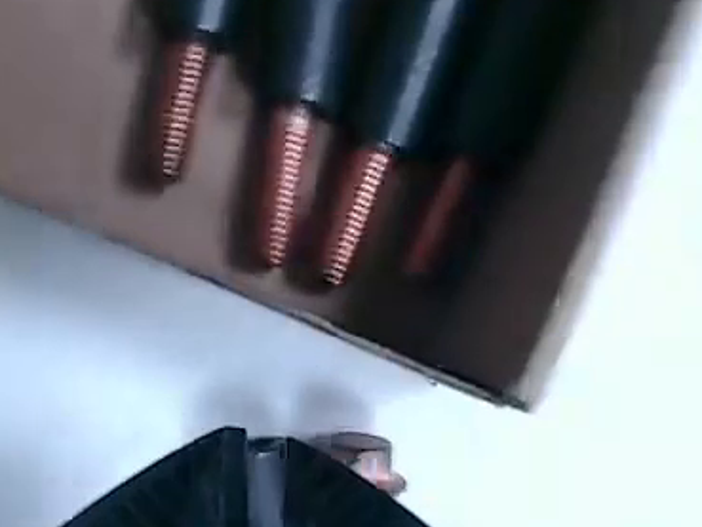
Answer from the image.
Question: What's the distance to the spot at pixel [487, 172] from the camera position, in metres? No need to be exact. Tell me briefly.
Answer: 0.17 m, roughly.

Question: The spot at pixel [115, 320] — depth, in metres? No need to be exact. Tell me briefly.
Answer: Depth: 0.18 m.

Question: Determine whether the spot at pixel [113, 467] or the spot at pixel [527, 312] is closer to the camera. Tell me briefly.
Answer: That's the spot at pixel [527, 312].

